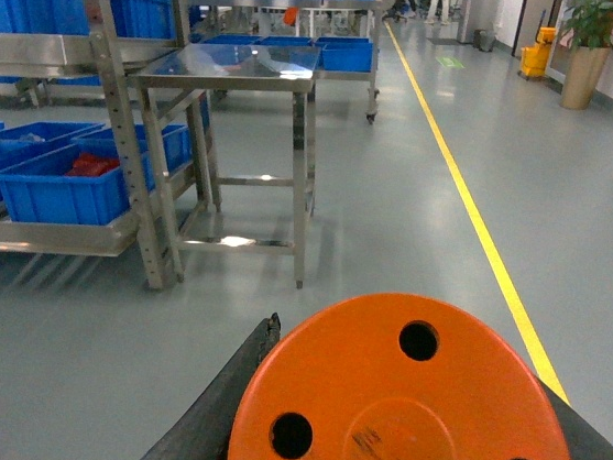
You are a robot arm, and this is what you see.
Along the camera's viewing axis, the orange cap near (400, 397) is 0.066m out.
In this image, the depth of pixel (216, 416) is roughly 0.068m.
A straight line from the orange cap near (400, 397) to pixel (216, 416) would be 0.028m long.
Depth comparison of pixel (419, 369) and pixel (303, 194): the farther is pixel (303, 194).
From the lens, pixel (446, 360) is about 0.065m away.
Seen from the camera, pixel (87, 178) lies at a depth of 1.342m.
